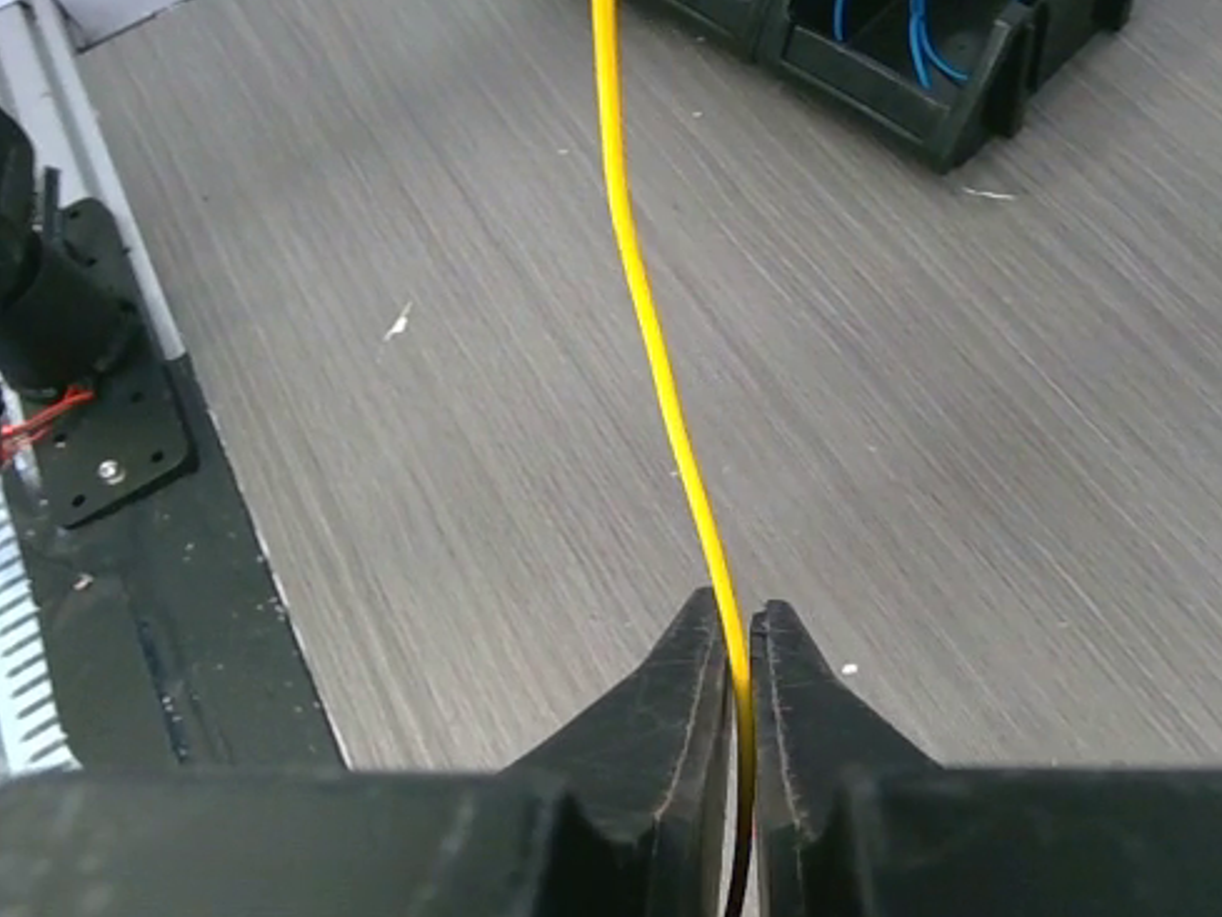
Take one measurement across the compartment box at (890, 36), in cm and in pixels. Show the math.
True span ≈ 16.5 cm
Edges: (760, 36), (1090, 36)
Span in pixels = 1090 - 760 = 330 px
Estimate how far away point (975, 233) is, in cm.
45.8
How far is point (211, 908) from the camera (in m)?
0.032
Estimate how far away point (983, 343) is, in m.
0.433
